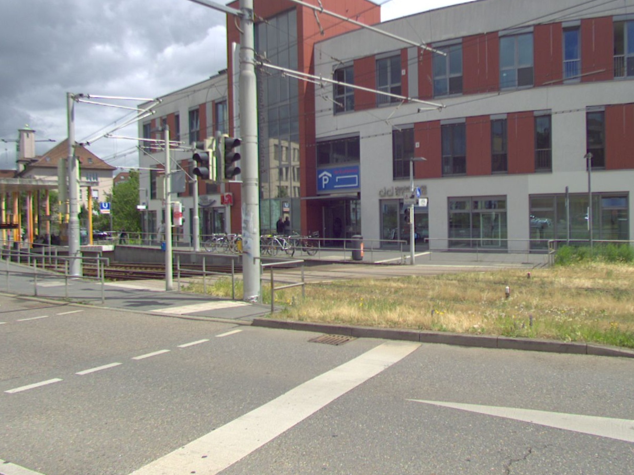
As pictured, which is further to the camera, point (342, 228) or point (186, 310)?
point (342, 228)

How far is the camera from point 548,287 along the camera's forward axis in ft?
38.8

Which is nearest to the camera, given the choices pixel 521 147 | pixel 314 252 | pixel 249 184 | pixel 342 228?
pixel 249 184

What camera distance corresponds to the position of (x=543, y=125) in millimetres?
24002

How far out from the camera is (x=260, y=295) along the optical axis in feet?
36.0

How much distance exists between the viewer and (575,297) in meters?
9.75

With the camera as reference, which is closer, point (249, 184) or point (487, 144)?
point (249, 184)

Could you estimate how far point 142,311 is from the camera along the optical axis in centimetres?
997

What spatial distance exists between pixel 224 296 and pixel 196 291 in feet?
3.77

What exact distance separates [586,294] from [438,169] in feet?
54.1

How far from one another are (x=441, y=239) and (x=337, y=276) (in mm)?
11511

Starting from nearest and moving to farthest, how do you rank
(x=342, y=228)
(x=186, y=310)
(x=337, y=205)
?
1. (x=186, y=310)
2. (x=337, y=205)
3. (x=342, y=228)

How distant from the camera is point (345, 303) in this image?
9418 millimetres

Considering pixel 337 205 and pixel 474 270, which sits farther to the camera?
pixel 337 205

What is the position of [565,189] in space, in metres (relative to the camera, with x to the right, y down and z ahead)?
(11.64, -2.17, 23.62)

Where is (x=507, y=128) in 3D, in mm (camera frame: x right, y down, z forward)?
(9269, -5162, 24614)

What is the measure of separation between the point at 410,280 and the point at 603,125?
14979 mm

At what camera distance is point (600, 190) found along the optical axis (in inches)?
907

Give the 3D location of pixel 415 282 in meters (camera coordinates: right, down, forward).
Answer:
(2.62, 1.17, 13.72)

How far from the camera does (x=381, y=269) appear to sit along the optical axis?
1908cm

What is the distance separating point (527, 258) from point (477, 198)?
452 centimetres

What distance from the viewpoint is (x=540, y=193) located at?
24118mm

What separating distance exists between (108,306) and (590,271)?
13058mm
